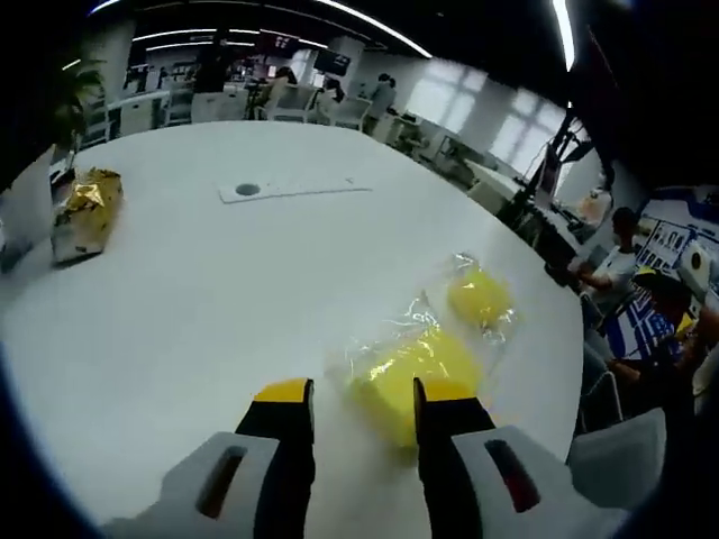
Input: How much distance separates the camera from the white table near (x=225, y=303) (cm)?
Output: Depth: 18.6 cm.
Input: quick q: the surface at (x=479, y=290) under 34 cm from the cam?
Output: Yes.
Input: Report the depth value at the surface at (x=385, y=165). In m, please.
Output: 0.654 m from the camera.
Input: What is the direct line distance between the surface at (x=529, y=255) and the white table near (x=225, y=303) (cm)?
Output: That's roughly 71.7 cm.
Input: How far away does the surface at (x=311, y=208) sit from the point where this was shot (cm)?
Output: Its depth is about 34.6 cm.
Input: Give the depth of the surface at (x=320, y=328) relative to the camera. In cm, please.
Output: Around 20.5 cm.
